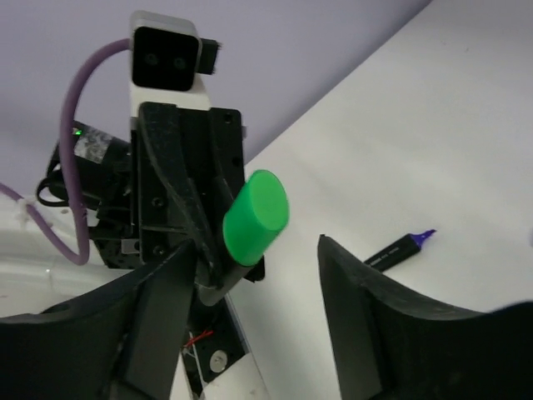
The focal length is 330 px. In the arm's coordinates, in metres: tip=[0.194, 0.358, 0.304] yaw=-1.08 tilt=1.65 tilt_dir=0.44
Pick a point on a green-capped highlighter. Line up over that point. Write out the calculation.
Green-capped highlighter: pixel (256, 218)
Where the gripper would land: (256, 244)
Offset right in the image ≈ 0.018 m
Offset up in the image ≈ -0.014 m, ignoring height (the point only appears above the landing spot because of the viewpoint)
Image right, in the arm's axes = (cos(yaw), sin(yaw)) = (cos(-1.08), sin(-1.08)) = (0.471, -0.882)
Image up, in the arm's axes = (-sin(yaw), cos(yaw)) = (0.882, 0.471)
Move = offset right * image right + offset up * image up = 0.018 * (0.471, -0.882) + (-0.014) * (0.882, 0.471) = (-0.004, -0.022) m
New position = tip + move = (0.194, 0.358) + (-0.004, -0.022) = (0.190, 0.336) m
Length of the move = sqrt((-0.004)^2 + (-0.022)^2) = 0.022 m
Lined up already (within 0.02 m)? 0.022 >= 0.02, so no
